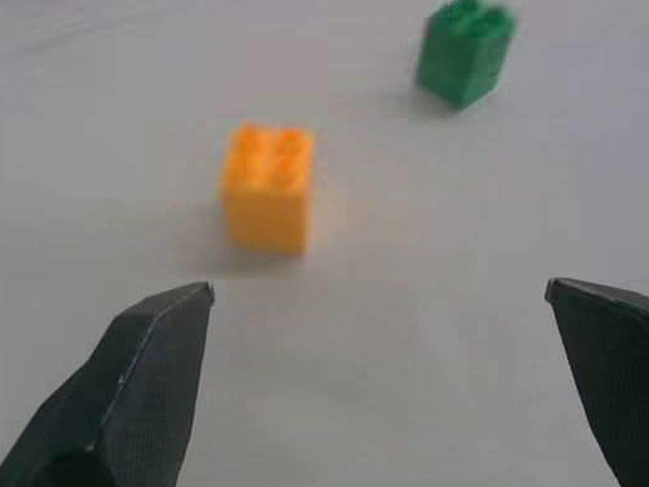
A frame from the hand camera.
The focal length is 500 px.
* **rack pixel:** no rack visible
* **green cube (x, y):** 465,48
